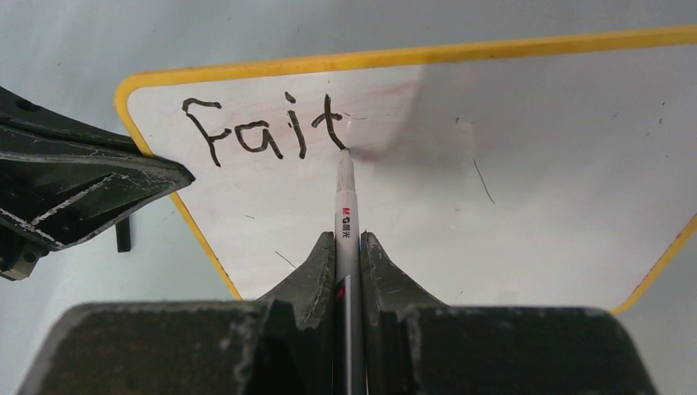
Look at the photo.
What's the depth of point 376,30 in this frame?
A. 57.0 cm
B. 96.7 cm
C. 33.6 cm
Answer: C.
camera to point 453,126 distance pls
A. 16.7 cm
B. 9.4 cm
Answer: A.
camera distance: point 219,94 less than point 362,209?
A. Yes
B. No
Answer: A.
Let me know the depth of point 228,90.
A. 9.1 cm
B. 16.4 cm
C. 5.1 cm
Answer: B.
